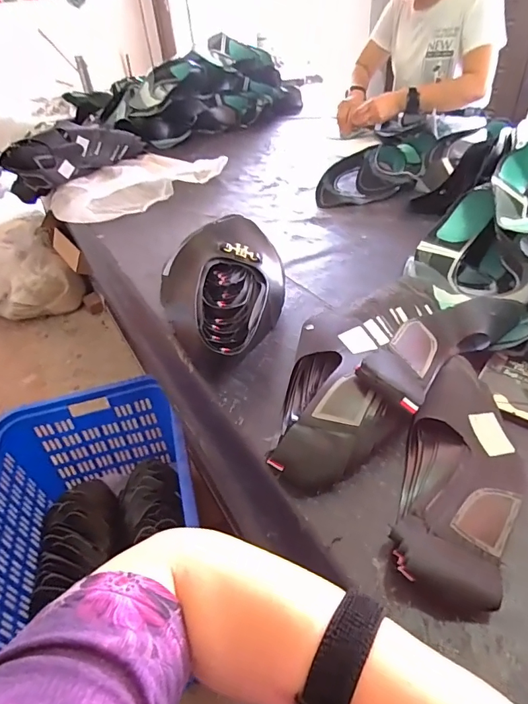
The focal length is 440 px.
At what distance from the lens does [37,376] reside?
168.9 centimetres

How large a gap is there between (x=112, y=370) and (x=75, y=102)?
1.114 meters

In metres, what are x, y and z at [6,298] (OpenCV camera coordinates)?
(-1.159, -0.243, 1.982)

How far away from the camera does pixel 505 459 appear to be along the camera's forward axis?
1.445ft

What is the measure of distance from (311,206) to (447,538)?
80.9 cm

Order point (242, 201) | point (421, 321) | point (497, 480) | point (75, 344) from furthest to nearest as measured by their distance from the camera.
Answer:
point (75, 344) → point (242, 201) → point (421, 321) → point (497, 480)

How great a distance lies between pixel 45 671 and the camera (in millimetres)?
169

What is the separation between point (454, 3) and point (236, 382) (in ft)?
4.379

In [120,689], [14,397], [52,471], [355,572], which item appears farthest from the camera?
[14,397]

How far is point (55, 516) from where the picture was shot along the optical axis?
1120 millimetres

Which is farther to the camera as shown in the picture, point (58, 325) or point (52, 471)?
point (58, 325)

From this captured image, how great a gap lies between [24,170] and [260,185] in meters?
0.640

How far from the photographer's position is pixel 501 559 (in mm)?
374

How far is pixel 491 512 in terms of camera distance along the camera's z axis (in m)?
0.391

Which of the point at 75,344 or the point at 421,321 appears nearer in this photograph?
the point at 421,321

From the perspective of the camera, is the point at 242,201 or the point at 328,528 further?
the point at 242,201

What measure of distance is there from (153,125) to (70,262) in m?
0.591

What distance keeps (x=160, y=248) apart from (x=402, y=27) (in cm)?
112.3

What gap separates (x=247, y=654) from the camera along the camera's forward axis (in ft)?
0.684

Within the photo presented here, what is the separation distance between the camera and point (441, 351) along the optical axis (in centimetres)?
51.7

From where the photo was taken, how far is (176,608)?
0.710 ft

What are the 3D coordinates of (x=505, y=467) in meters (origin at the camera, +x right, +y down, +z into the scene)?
(0.238, 0.113, 0.434)

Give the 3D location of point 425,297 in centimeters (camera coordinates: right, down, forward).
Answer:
(21.6, -7.3, 58.5)
